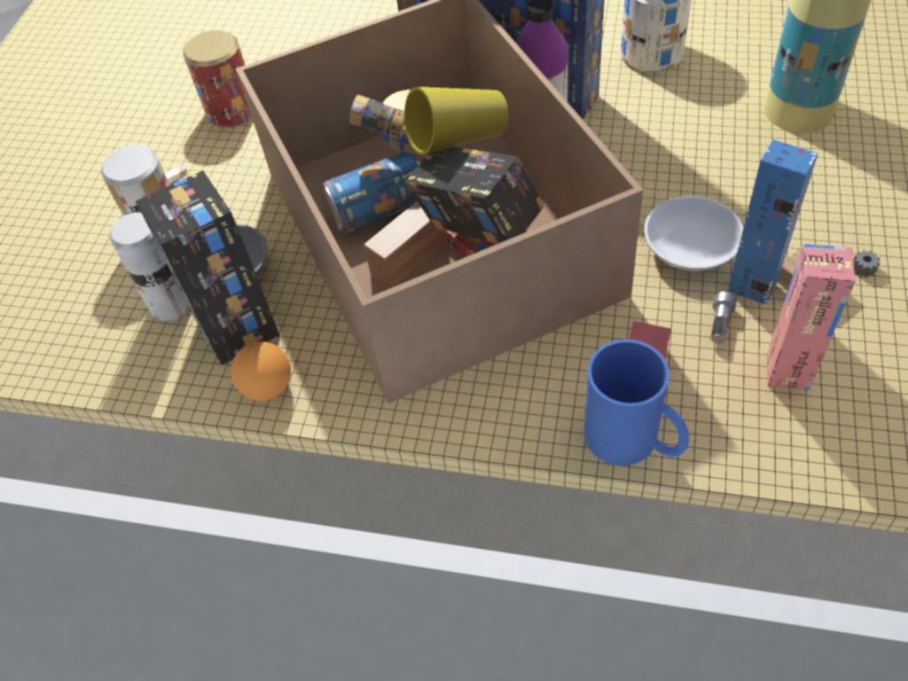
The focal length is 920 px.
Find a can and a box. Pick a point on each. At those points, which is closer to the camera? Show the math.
Can: at (217, 76), depth: about 120.0 cm
Box: at (209, 264), depth: about 91.9 cm
Depths: 91.9 < 120.0
Answer: box
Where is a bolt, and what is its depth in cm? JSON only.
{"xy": [722, 315], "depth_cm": 99.4}
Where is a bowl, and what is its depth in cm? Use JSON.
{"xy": [693, 232], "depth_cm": 108.7}
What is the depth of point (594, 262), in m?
0.961
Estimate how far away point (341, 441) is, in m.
0.963
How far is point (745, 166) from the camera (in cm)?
114.9
